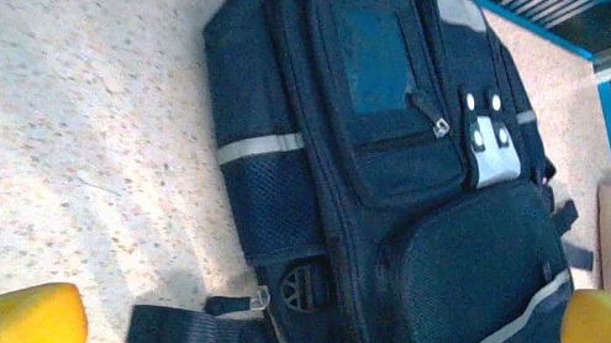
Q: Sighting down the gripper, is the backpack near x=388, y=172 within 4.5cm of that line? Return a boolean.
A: False
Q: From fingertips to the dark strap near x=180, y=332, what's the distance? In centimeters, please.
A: About 20.8cm
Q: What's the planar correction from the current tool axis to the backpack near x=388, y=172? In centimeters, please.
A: Right by 4.4cm, down by 9.8cm
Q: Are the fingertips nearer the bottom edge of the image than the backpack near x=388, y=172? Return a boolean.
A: True
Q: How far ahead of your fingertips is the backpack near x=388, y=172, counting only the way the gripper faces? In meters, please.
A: About 0.217m
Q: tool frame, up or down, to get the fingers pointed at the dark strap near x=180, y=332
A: Down
